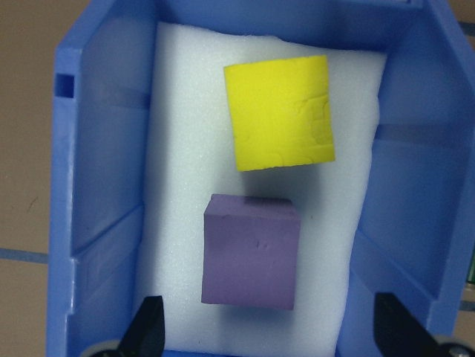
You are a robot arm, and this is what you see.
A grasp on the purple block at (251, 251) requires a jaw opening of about 5.7cm.
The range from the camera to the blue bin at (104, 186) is 20.0cm.
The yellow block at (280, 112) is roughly 5.7cm across.
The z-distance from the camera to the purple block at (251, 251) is 21.2cm.
